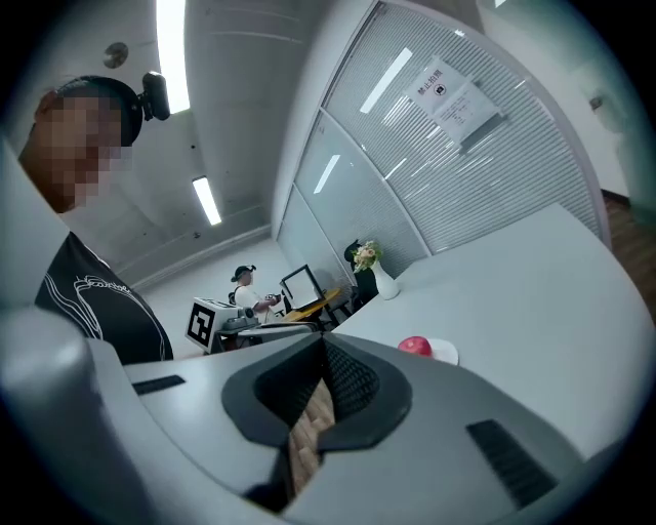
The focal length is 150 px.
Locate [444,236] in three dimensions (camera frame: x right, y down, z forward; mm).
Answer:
(792, -156, 896)

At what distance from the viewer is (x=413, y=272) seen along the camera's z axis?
94.2 centimetres

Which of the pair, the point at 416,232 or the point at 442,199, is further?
the point at 416,232

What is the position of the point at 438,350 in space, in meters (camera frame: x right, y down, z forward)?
(0.253, 0.207, 0.278)

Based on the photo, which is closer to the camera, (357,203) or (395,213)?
(395,213)

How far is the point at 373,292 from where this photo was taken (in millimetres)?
1373

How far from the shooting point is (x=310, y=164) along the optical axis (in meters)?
1.75

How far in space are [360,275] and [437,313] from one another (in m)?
1.13

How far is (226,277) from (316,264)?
266.2 centimetres

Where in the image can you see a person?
[247, 288]

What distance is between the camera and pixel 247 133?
84.90 inches

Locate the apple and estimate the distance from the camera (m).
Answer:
(414, 346), 0.276 m

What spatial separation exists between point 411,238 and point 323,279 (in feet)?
6.25

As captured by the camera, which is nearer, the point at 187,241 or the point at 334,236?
the point at 334,236

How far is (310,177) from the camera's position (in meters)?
1.88

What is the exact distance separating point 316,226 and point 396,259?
1297mm

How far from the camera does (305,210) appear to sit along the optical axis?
2.30 meters

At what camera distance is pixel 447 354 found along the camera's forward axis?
25.0 centimetres

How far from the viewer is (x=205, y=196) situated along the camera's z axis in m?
1.99
